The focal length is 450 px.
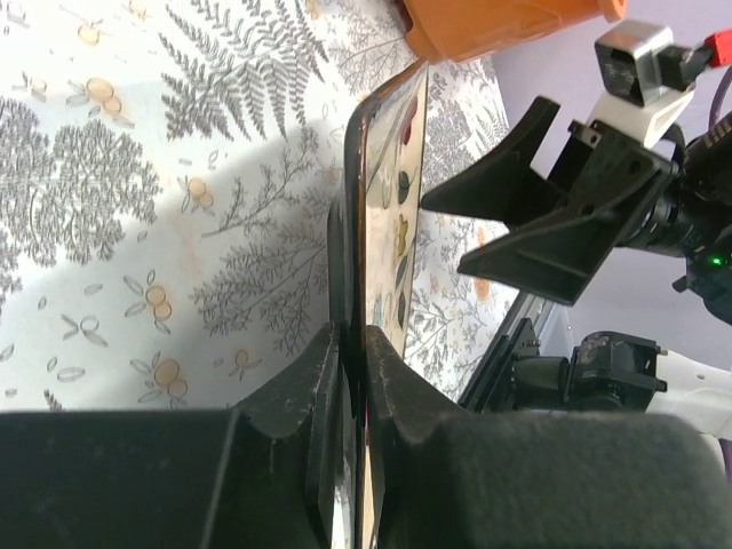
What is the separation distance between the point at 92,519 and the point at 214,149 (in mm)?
240

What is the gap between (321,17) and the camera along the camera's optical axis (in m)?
0.327

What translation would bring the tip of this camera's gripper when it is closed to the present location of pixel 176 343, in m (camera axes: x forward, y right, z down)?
(0.067, -0.086, 0.013)

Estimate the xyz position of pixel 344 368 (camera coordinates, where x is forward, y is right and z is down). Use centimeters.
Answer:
(13.4, -0.4, 2.7)

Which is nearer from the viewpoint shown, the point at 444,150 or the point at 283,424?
the point at 283,424

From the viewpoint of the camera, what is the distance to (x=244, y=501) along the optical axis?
0.041 metres

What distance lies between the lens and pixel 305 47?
0.310 metres

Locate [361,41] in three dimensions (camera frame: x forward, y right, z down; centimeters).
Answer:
(36.5, 0.4, -19.4)

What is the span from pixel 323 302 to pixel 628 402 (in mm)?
334

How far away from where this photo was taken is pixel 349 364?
13.5 cm

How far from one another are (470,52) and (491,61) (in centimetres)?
21.6

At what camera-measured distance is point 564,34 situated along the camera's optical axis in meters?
0.586

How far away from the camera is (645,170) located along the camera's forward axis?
0.775 ft

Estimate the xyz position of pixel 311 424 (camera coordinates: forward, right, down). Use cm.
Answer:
(7.3, -0.7, 2.4)

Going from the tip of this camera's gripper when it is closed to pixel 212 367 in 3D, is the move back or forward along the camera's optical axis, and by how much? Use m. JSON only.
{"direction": "forward", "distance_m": 0.081}

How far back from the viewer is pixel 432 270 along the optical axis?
1.378 ft

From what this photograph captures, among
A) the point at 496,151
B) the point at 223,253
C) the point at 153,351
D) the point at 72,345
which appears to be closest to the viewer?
the point at 72,345

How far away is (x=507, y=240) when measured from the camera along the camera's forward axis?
270mm

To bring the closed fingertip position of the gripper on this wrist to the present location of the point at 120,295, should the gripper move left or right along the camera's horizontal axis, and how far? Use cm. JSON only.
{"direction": "left", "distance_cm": 10.4}

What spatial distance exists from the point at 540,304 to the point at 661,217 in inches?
14.01

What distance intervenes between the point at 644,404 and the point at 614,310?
34.7 cm

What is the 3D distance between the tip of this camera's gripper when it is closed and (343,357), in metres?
0.016

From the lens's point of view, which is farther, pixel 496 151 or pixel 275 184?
pixel 496 151

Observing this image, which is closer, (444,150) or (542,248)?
(542,248)

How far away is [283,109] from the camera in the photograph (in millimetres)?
288

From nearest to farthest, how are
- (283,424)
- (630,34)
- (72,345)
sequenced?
(283,424) < (72,345) < (630,34)

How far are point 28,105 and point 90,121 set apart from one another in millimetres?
23
